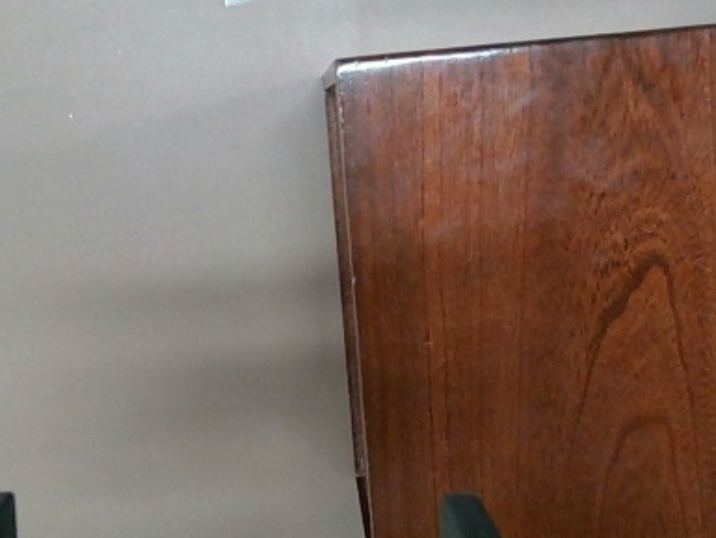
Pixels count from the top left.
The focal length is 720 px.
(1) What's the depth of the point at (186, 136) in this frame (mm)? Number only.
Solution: 552
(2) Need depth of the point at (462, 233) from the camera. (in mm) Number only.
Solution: 376
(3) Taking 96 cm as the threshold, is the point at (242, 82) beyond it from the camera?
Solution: No.
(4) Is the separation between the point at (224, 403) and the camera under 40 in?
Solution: Yes.
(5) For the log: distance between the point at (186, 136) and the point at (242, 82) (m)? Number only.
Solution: 0.061
